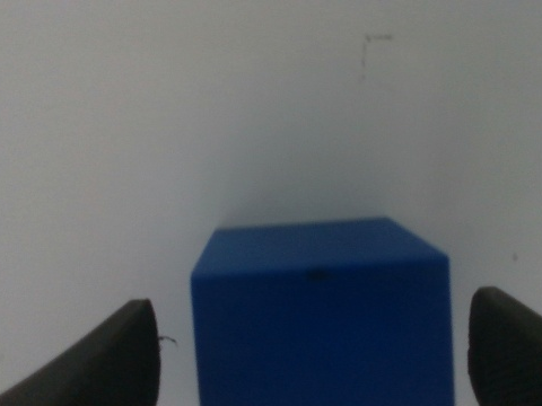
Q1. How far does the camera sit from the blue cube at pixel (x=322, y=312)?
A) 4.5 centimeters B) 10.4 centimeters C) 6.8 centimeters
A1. B) 10.4 centimeters

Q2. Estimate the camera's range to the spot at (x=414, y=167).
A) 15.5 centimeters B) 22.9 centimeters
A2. A) 15.5 centimeters

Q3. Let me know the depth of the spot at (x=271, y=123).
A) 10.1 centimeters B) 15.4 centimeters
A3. B) 15.4 centimeters

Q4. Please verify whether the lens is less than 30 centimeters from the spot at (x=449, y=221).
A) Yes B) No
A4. A) Yes

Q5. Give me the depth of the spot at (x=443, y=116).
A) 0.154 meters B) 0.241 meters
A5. A) 0.154 meters

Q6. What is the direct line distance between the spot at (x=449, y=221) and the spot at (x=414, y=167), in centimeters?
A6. 2.0 centimeters

